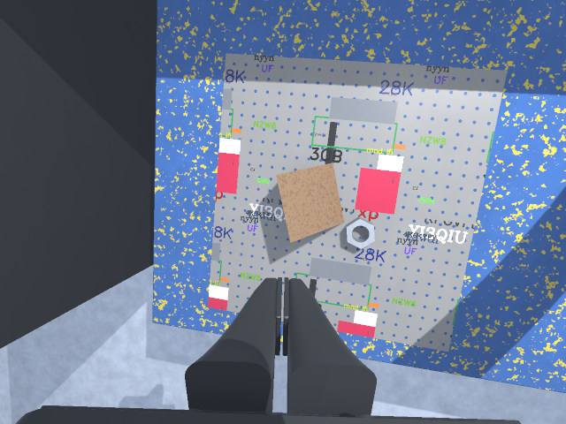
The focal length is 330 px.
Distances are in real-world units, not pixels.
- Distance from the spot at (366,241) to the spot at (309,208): 10 centimetres
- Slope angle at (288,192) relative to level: 49°
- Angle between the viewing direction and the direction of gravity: 13°
